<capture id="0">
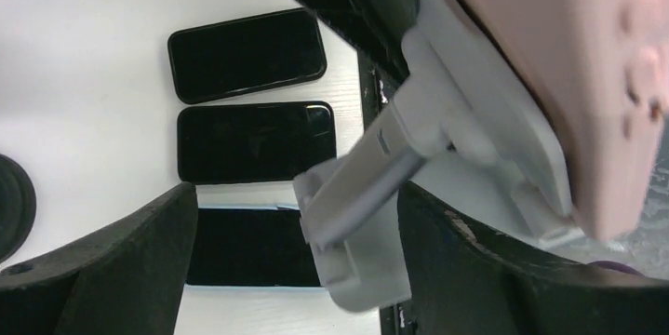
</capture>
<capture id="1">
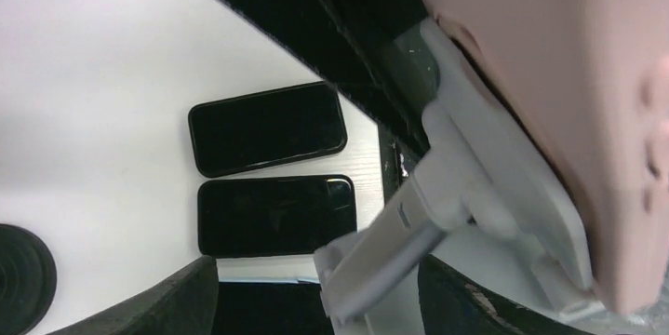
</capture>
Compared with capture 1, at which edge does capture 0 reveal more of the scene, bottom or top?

bottom

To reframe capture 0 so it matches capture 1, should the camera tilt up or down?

up

